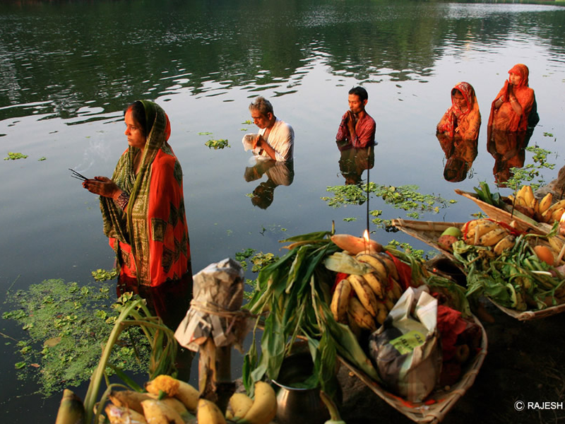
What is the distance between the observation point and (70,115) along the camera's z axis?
11.1 meters

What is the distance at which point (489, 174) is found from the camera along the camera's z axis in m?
7.75

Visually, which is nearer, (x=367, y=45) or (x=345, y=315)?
(x=345, y=315)

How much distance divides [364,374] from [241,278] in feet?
3.70

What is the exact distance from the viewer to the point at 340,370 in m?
3.11

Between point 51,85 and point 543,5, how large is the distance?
5685 centimetres

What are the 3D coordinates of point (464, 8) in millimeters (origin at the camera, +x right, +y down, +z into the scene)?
(18557, -20712, 46520)

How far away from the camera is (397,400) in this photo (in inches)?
88.7

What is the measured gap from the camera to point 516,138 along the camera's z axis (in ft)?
30.8

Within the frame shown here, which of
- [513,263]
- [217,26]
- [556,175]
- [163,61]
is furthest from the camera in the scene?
[217,26]

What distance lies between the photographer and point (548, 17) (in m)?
37.8

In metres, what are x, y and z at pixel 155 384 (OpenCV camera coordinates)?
(-0.49, 0.67, 1.79)

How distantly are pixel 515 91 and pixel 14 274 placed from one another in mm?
9369

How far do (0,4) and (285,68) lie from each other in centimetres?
2448

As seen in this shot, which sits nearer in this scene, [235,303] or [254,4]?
[235,303]

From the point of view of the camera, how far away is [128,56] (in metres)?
17.6

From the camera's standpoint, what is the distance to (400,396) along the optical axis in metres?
2.30

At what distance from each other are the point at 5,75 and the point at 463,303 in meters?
16.2

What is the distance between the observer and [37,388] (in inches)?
139

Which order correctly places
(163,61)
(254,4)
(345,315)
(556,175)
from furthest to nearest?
(254,4) → (163,61) → (556,175) → (345,315)

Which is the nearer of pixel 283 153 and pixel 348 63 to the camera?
pixel 283 153

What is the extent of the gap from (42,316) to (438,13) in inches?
1672

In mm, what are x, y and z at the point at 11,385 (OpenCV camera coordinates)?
(-2097, 1343, 3570)
